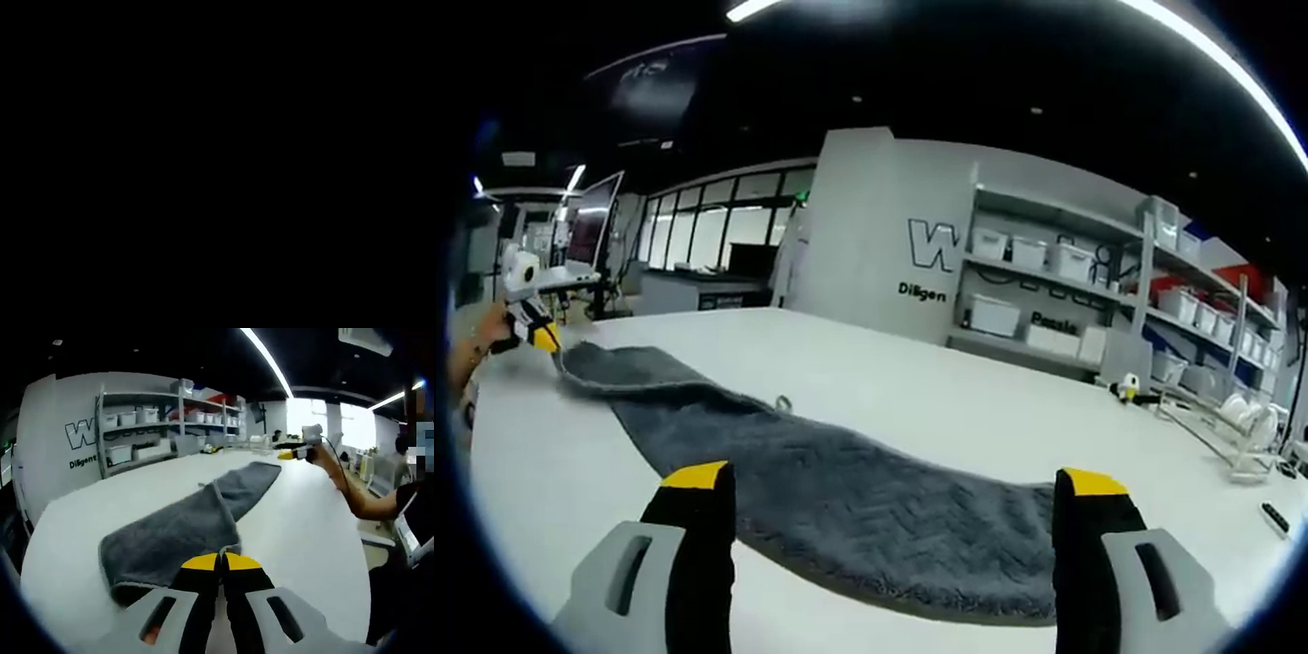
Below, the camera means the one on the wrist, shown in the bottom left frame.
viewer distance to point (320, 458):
15.5 in.
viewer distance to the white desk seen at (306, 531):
8.4 in.
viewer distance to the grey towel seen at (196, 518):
10.6 in.
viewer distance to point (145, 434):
97.1 in.
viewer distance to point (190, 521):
10.2 in.
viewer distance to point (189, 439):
96.4 in.
